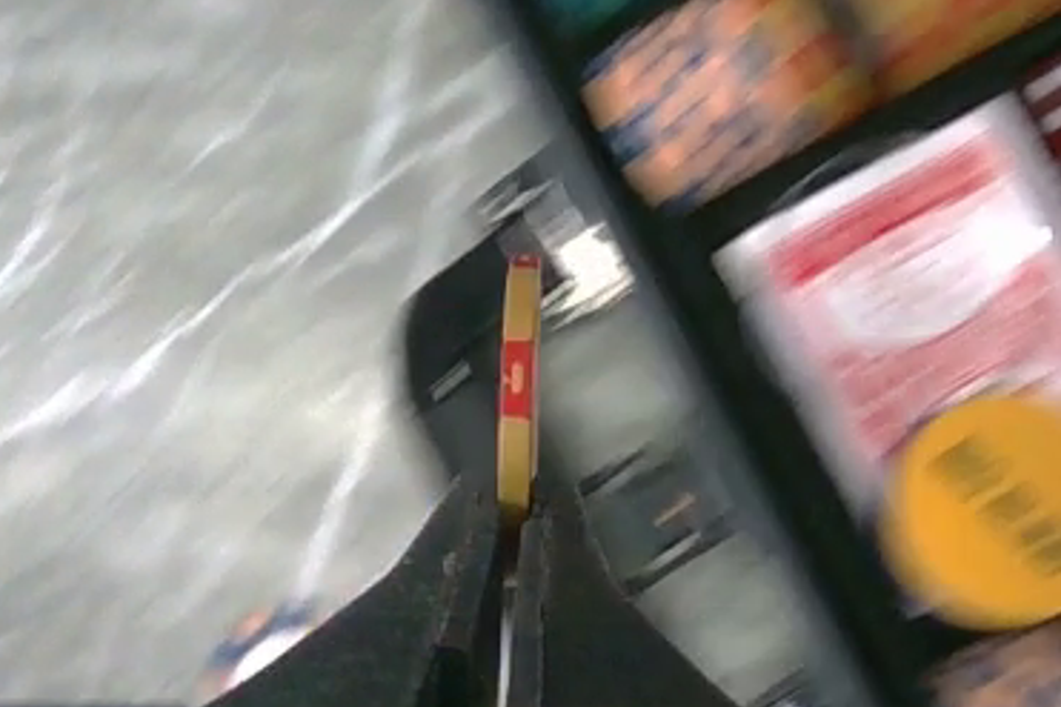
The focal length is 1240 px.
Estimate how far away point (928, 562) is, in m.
0.258
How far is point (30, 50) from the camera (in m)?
0.317
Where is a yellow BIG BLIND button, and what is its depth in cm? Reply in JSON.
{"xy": [1008, 533], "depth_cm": 25.6}
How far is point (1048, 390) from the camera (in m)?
0.262
